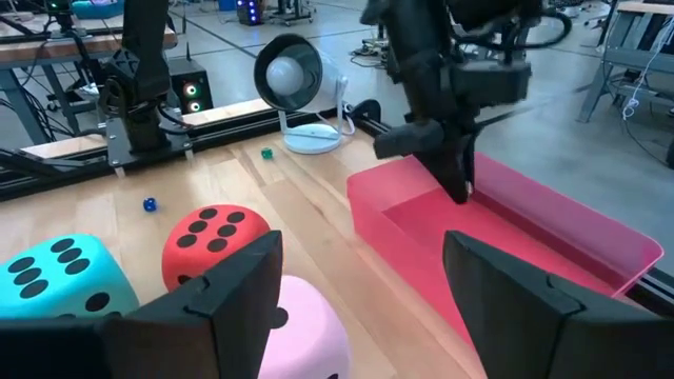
1. Does the camera see the spot at (139, 99) at a greater distance than the spot at (633, 222)?
no
2. Compare the depth of the spot at (628, 108) and the small white lamp at (296, 82); which is closer to the camera?
the small white lamp at (296, 82)
3. Does the gap between the lens and the spot at (642, 30) exceed 20 ft?
no
4. What's the distance to the spot at (203, 151) from the camera position?
2.0 ft
